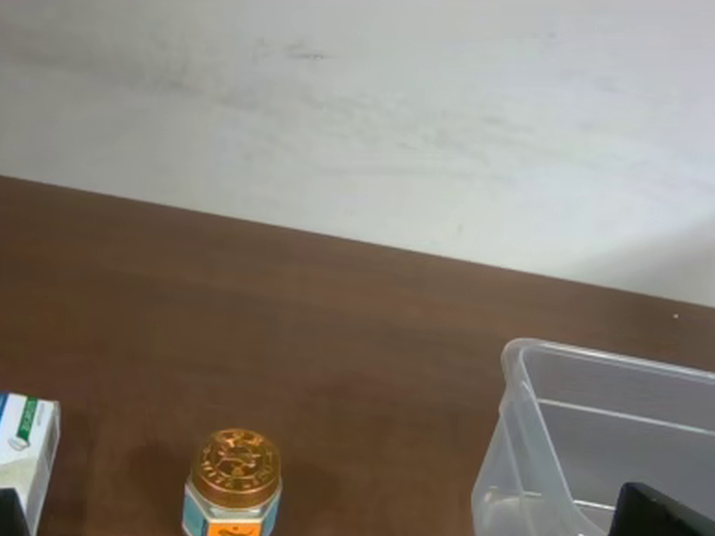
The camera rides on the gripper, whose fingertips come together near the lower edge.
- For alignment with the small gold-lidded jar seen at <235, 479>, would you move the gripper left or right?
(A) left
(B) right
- A
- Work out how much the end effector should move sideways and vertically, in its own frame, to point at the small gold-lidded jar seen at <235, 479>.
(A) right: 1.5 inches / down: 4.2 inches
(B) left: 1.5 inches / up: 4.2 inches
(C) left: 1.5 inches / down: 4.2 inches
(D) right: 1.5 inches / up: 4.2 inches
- C
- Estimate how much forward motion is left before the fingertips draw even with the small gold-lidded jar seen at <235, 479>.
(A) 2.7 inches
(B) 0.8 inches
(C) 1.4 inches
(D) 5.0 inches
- D
